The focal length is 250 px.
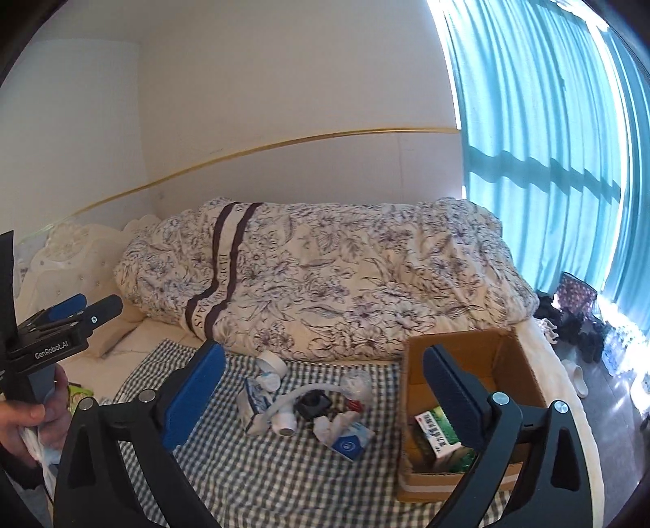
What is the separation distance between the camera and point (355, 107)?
3.400 ft

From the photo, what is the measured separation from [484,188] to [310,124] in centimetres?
99.0

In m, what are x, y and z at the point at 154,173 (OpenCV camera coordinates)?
(-1.248, -0.727, 1.425)

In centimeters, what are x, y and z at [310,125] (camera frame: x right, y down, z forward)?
(-7.1, -74.8, 112.2)

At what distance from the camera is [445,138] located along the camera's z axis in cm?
100.1

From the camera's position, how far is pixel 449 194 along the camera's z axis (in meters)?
1.12

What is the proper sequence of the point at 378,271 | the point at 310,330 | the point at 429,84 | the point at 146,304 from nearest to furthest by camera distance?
the point at 310,330
the point at 378,271
the point at 146,304
the point at 429,84

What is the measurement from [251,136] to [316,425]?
1.37 m

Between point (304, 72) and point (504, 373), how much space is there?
145.6 cm

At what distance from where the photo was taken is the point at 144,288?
809 millimetres

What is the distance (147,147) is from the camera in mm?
1342

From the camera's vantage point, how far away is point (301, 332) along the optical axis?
2.064 feet

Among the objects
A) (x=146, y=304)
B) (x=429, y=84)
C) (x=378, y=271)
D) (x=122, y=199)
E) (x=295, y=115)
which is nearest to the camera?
(x=378, y=271)

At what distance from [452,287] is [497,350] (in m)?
0.21

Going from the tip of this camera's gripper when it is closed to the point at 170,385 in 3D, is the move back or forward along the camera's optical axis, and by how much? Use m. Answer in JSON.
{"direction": "back", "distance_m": 0.056}

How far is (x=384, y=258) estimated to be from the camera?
743mm

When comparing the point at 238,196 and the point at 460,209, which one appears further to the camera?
the point at 238,196

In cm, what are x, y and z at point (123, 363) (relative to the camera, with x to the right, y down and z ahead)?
(-72.8, 32.9, 64.6)

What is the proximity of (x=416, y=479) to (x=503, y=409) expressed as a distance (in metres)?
0.26

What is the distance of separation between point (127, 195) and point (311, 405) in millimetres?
1780

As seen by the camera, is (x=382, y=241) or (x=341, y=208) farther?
(x=341, y=208)

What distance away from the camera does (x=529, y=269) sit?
4.050 feet

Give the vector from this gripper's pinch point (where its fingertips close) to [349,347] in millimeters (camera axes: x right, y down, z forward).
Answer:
(59, 142, 454)

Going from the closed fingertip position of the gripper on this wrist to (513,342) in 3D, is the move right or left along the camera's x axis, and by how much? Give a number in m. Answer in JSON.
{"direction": "right", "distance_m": 0.350}

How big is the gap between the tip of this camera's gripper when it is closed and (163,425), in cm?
9.0

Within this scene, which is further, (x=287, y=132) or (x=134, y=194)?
(x=134, y=194)

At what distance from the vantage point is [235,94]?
1.10 m
